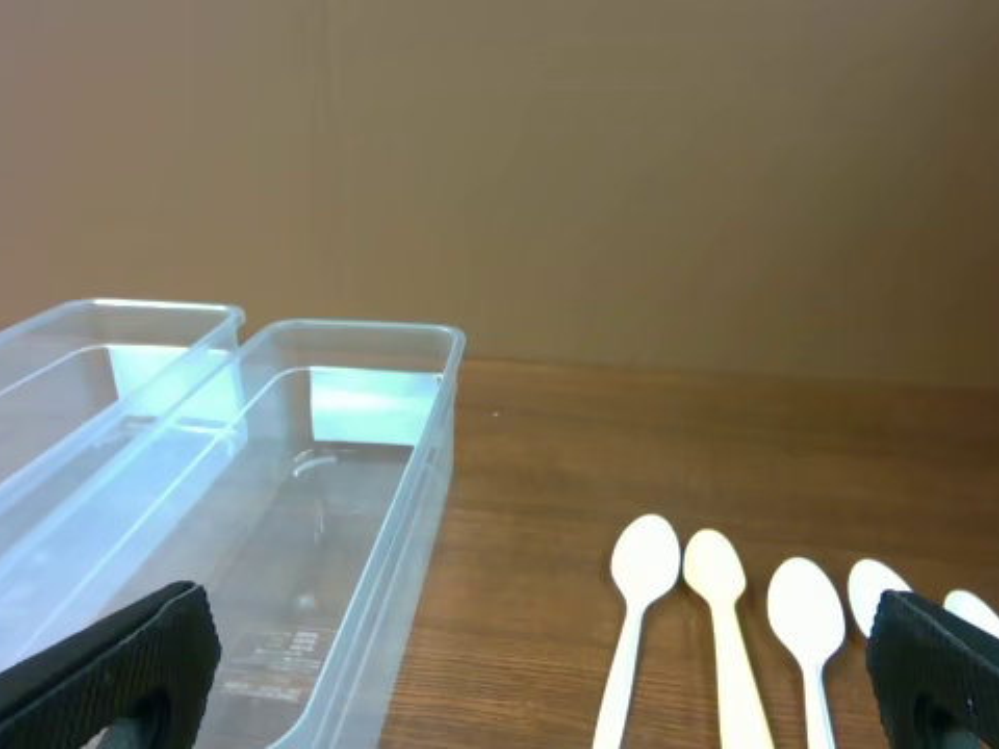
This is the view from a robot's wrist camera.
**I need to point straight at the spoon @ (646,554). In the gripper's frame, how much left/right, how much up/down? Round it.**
Right by 6 centimetres / down by 18 centimetres.

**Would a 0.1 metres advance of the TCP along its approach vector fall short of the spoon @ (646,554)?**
Yep.

